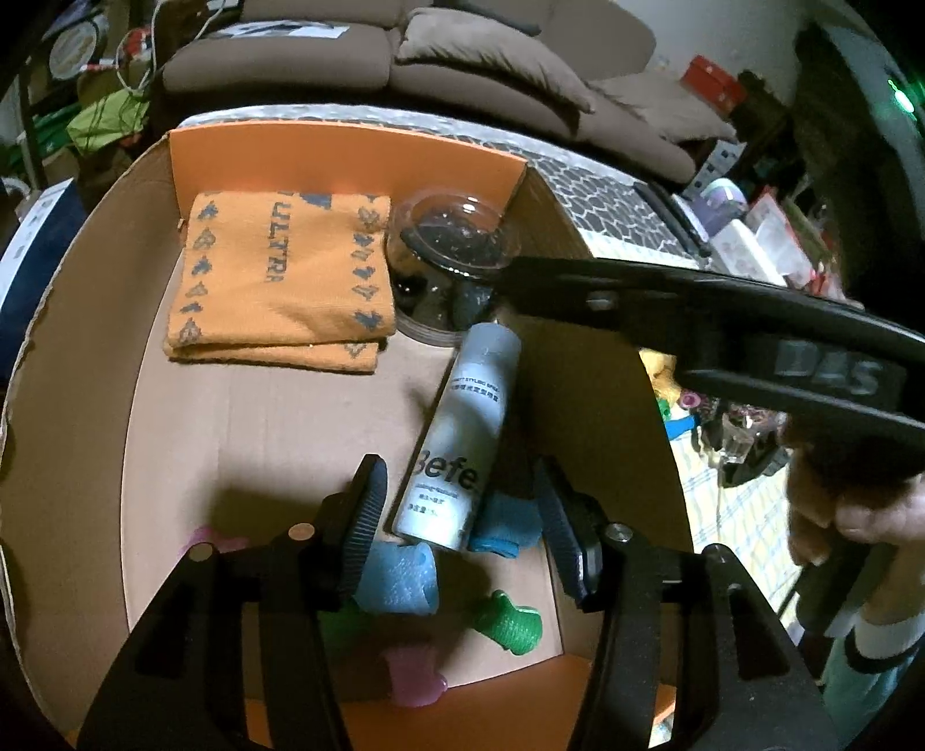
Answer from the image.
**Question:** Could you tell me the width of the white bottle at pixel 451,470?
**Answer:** 1.3 inches

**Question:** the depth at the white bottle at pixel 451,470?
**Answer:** 5.9 inches

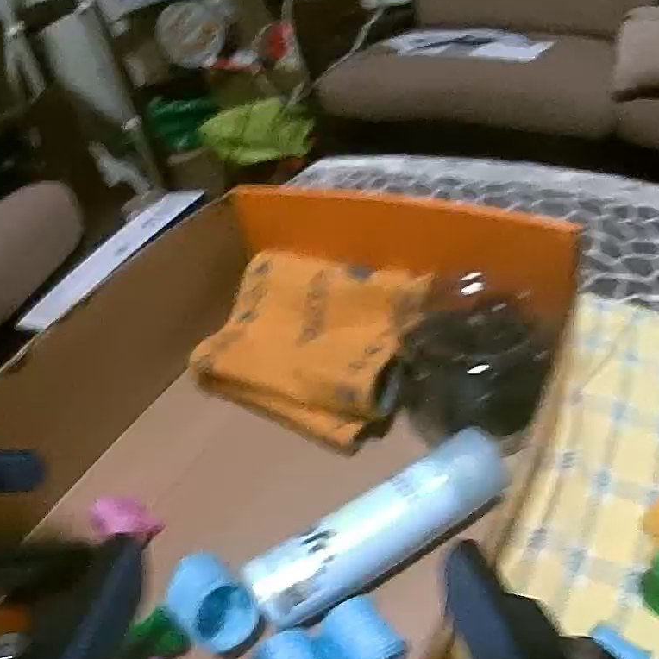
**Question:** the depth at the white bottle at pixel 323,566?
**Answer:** 8.1 inches

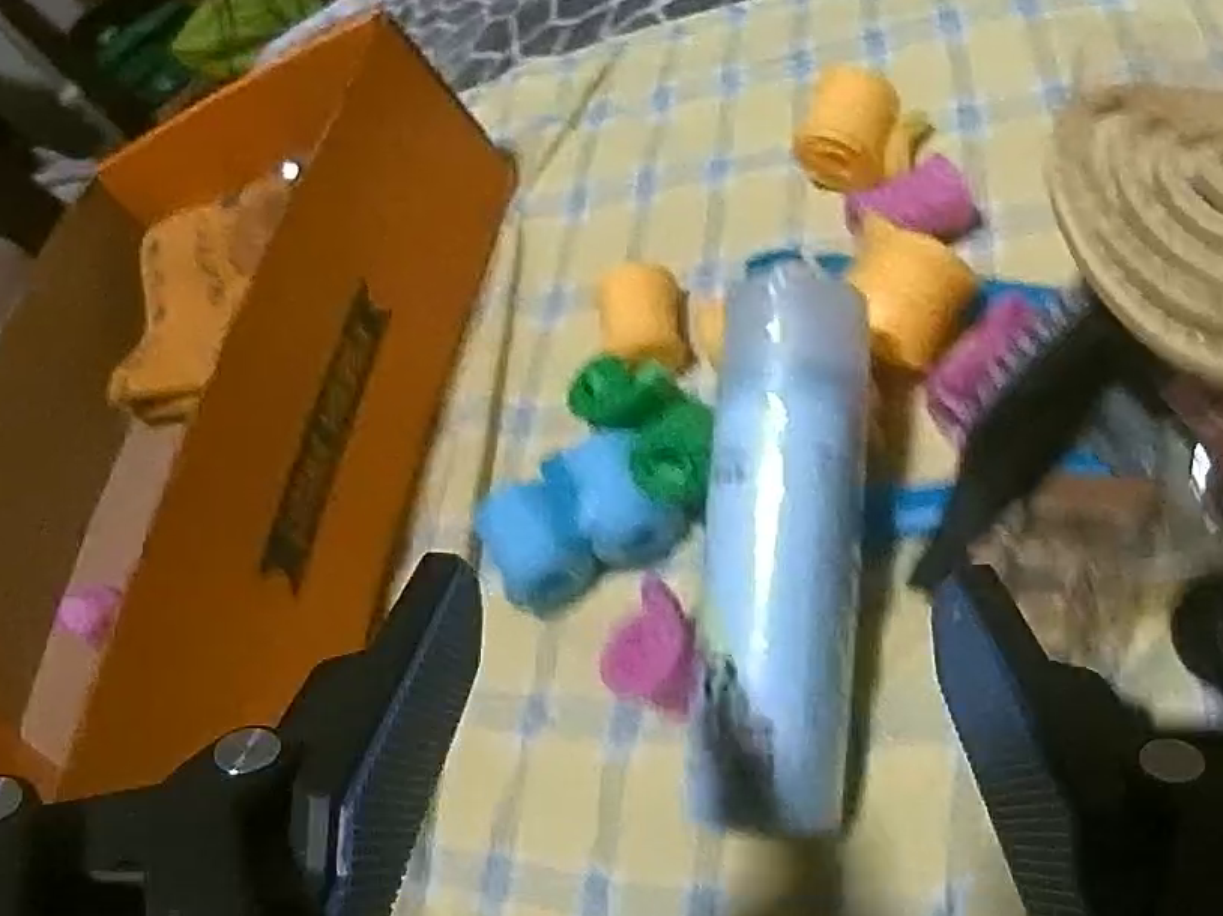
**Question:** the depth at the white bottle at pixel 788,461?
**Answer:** 7.5 inches

